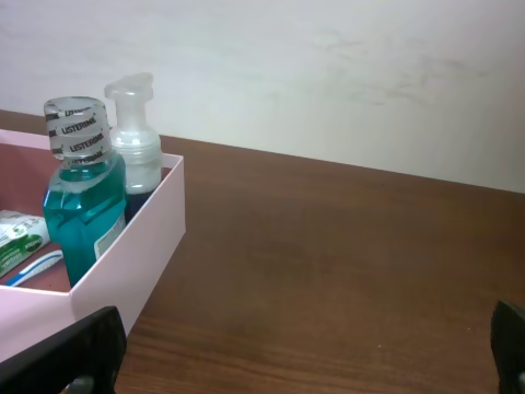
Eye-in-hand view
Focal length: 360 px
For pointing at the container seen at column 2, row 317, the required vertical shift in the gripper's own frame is down.
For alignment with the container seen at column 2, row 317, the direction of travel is left.
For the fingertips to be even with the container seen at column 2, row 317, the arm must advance 8.6 cm.
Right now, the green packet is 32.9 cm from the gripper tips.
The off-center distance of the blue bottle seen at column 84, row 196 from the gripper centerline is 12.4 cm to the left.
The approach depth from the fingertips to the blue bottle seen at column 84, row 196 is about 11.6 cm.
